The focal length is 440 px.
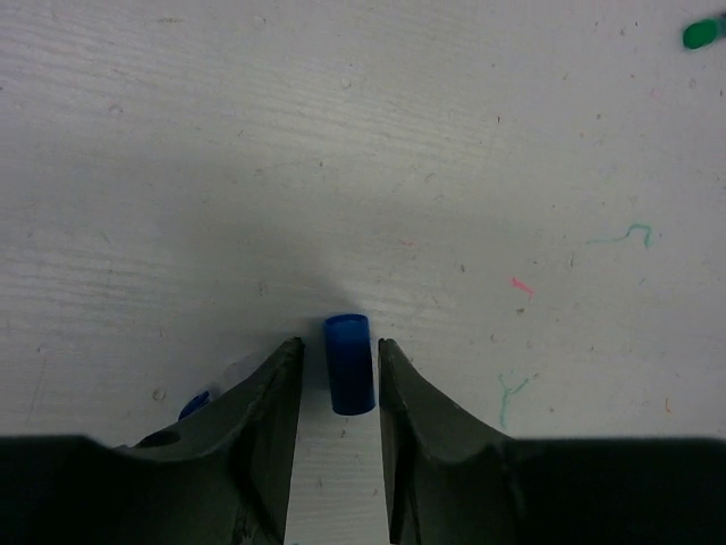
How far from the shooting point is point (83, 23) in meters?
0.11

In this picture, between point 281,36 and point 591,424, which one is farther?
point 591,424

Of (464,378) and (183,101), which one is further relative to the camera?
(464,378)

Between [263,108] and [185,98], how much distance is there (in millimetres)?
22

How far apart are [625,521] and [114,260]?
0.448ft

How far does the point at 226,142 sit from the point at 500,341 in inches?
4.89

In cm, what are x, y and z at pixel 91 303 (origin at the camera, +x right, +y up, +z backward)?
(-8.2, -0.8, -12.9)

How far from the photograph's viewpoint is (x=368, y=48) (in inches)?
5.40

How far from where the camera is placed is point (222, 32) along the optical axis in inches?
4.89

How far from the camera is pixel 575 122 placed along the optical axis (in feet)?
0.54

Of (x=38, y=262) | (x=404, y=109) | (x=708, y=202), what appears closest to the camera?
(x=38, y=262)

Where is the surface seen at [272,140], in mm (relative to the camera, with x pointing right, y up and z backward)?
(-30, 41, -135)

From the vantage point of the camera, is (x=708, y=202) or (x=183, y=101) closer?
(x=183, y=101)

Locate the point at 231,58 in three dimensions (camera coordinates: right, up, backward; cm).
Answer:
(-4.0, 6.3, -12.6)

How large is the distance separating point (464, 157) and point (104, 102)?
11.1 centimetres

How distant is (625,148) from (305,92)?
0.13 metres

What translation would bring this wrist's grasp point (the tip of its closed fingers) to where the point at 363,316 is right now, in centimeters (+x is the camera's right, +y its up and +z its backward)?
(0.6, 1.0, -0.8)

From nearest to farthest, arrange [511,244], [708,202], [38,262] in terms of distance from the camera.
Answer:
1. [38,262]
2. [511,244]
3. [708,202]

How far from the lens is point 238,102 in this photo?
12.9 centimetres

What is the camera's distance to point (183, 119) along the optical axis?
0.413 ft

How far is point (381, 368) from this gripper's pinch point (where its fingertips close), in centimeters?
2.7

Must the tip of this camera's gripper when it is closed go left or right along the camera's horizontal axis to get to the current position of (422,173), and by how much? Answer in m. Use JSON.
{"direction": "right", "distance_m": 0.026}

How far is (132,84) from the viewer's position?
0.12 m

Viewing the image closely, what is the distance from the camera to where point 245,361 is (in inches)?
5.78

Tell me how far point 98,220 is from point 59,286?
22 mm

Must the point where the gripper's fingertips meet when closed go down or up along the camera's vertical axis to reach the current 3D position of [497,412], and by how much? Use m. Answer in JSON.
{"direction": "down", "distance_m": 0.033}

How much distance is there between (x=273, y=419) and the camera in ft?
0.30
